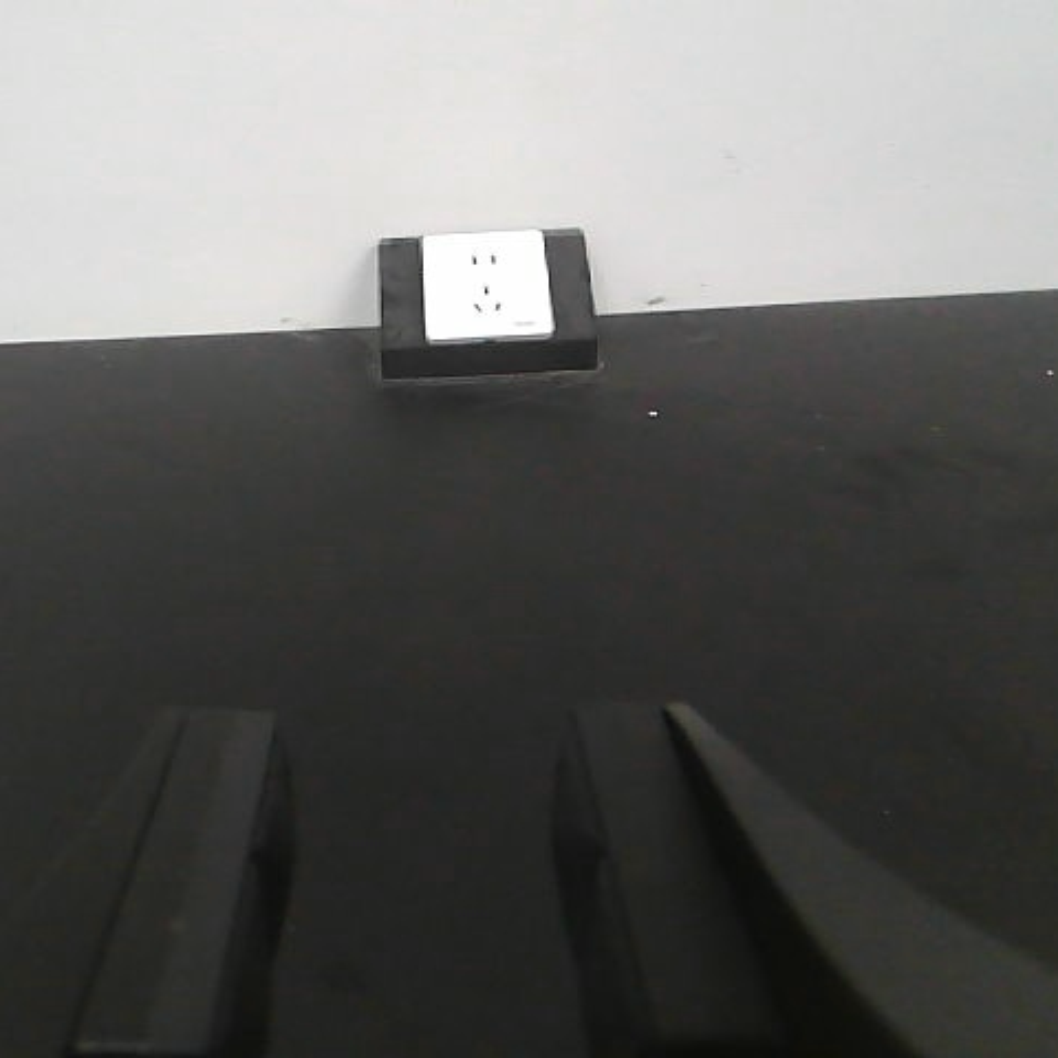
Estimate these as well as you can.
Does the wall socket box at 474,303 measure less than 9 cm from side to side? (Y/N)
N
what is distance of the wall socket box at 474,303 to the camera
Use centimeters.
74.5 cm
